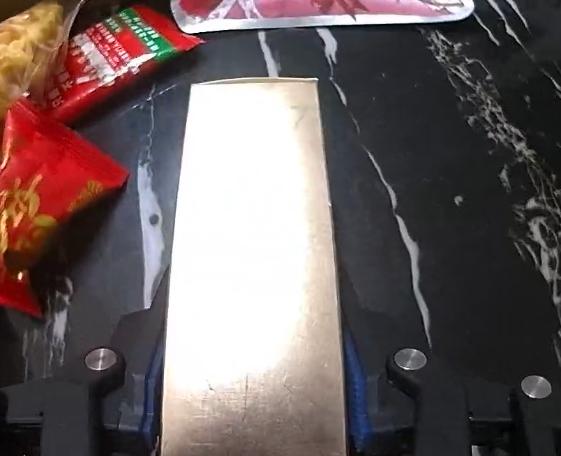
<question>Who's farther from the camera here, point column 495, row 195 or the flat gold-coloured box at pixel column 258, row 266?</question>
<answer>point column 495, row 195</answer>
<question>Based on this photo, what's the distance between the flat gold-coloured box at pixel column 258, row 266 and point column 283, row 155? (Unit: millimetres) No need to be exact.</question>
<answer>28</answer>
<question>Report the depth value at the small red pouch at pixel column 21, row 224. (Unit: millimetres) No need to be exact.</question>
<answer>122</answer>
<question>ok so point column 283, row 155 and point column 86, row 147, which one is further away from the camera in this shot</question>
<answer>point column 86, row 147</answer>
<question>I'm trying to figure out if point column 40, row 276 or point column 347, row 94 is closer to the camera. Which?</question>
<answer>point column 40, row 276</answer>
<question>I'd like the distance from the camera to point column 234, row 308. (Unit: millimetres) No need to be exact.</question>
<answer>86</answer>
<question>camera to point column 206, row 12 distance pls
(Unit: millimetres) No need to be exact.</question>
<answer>192</answer>
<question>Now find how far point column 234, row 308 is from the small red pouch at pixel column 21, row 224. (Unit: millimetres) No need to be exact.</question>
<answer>84</answer>
